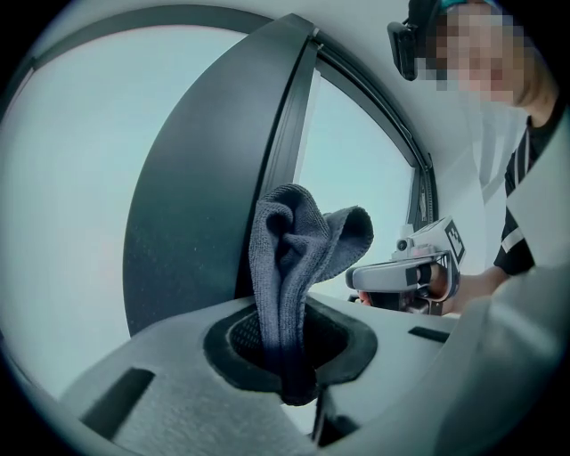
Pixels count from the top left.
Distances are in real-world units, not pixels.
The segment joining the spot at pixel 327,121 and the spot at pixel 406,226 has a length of 61.9 cm.
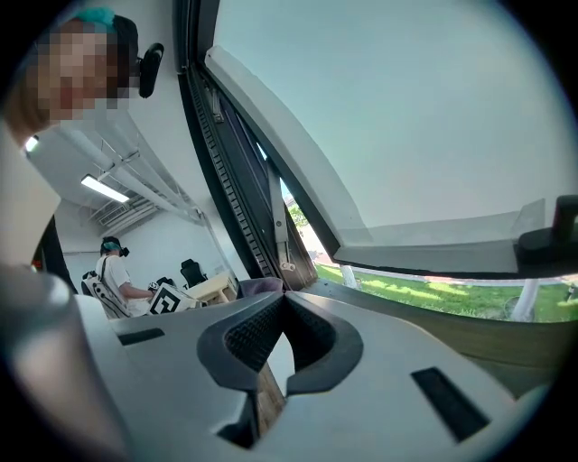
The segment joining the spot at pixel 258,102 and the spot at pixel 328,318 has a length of 40.7 cm.
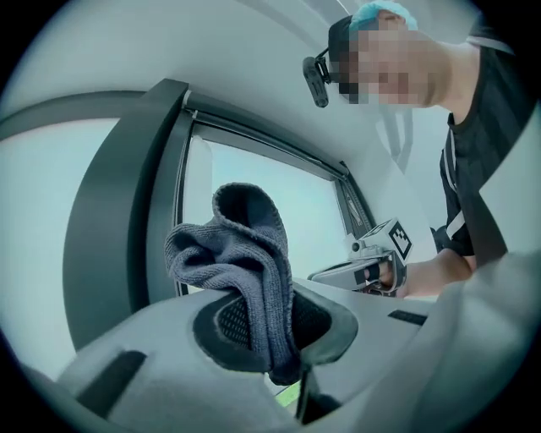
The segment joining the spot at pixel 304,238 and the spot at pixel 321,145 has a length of 45.3 cm.
